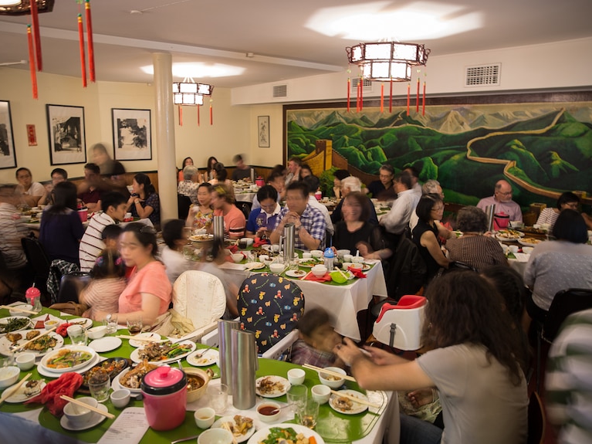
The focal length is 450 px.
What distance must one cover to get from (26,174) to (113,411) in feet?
21.7

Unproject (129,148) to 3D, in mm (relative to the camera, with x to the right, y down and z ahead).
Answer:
(-3821, -1681, 10322)

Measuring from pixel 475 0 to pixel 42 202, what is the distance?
6.70 m

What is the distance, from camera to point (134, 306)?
2.95 metres

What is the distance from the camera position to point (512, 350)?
176 cm

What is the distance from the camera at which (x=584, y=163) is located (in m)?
6.16

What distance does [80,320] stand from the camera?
2802mm

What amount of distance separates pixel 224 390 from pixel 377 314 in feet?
7.10

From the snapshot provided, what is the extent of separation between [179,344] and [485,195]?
6.17m

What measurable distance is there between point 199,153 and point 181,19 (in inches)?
270

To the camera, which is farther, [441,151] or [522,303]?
[441,151]

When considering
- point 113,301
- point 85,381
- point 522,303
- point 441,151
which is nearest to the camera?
point 85,381

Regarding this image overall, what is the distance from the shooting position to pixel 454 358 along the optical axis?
168 cm

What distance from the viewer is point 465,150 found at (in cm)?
742

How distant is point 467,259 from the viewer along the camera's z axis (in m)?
3.84

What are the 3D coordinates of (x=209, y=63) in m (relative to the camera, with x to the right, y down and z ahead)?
(-1.44, -2.63, 7.47)

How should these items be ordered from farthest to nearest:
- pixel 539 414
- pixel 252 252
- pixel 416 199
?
pixel 416 199, pixel 252 252, pixel 539 414

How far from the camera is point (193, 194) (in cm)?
796

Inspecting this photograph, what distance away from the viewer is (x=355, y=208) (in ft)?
14.5

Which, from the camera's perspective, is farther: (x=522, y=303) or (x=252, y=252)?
(x=252, y=252)

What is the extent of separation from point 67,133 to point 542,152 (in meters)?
8.66

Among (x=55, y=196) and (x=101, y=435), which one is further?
(x=55, y=196)

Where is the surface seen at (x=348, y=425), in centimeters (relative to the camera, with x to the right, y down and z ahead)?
(21, 83, 183)
